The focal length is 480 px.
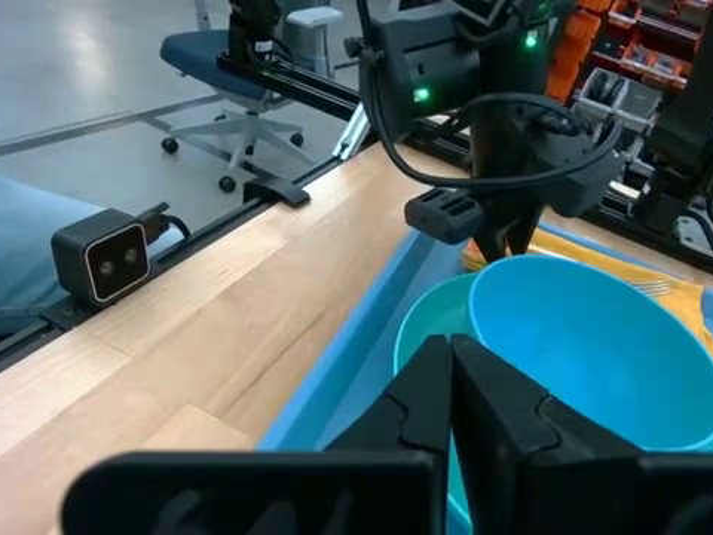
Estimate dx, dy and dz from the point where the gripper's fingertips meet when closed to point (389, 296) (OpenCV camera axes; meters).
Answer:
(0.006, 0.003, 0.259)

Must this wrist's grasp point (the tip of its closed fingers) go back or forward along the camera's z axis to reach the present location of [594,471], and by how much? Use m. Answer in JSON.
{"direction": "back", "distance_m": 0.067}

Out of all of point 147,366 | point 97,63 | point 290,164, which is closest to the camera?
point 147,366

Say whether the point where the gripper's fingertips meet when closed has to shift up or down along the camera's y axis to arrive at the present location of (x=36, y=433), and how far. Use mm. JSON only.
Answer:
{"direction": "down", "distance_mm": 64}

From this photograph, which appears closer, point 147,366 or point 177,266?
point 147,366

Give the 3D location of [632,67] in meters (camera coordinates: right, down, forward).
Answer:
(1.182, -0.859, 1.952)

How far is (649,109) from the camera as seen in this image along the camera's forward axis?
1918mm

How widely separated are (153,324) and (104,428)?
0.077 meters

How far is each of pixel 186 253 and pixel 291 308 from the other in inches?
3.83

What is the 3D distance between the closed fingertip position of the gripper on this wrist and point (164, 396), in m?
0.223

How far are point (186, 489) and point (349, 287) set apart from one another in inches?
13.92

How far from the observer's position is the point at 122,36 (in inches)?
129.03

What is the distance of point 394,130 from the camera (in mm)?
321

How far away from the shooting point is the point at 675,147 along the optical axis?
491 mm

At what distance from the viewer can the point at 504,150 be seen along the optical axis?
345 mm

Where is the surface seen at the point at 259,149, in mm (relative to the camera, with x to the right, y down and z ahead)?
(-459, -565, 2341)

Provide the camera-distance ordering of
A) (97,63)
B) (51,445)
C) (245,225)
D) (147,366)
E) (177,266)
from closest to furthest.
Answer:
1. (51,445)
2. (147,366)
3. (177,266)
4. (245,225)
5. (97,63)

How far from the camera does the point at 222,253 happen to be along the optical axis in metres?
0.394

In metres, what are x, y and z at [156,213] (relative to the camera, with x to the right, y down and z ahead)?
(-0.141, -0.039, 0.354)

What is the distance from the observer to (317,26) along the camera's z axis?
6.013ft

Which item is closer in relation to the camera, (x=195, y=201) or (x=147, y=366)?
(x=147, y=366)

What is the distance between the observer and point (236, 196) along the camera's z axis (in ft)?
6.598

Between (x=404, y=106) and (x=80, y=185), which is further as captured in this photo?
(x=80, y=185)

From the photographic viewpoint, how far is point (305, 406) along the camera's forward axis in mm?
262

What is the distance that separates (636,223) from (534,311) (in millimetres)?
332

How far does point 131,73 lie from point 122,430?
3.053 m

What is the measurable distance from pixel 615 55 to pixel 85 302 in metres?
2.387
